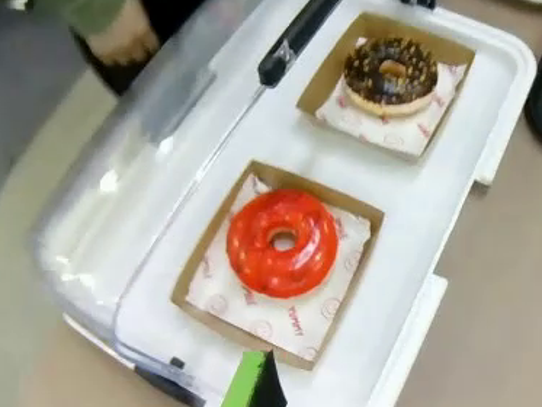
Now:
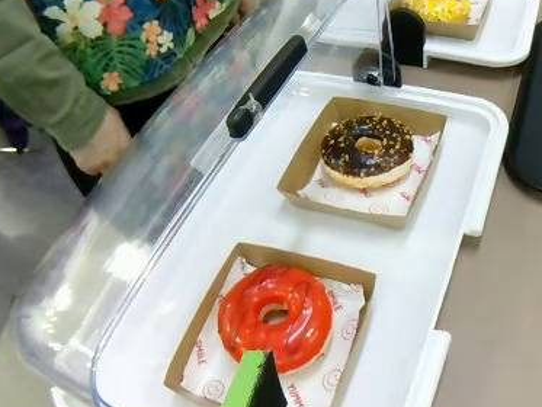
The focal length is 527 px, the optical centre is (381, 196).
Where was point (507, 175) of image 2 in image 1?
[526, 123]
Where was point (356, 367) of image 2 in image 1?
[355, 298]
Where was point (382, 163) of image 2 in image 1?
[404, 94]
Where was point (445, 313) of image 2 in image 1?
[445, 258]
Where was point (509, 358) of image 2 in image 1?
[498, 310]
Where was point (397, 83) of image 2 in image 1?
[430, 5]
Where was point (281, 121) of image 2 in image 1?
hidden
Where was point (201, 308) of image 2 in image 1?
[211, 225]
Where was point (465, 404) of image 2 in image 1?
[451, 349]
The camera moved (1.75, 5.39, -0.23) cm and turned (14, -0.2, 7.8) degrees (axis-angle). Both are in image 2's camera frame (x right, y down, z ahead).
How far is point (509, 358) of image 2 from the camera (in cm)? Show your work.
In image 1: (498, 310)
Lens distortion: too large to triangulate
Depth by eye ~ 40.0 cm
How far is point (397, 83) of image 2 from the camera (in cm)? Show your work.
In image 1: (430, 5)
Lens distortion: too large to triangulate
Depth by eye ~ 57.8 cm
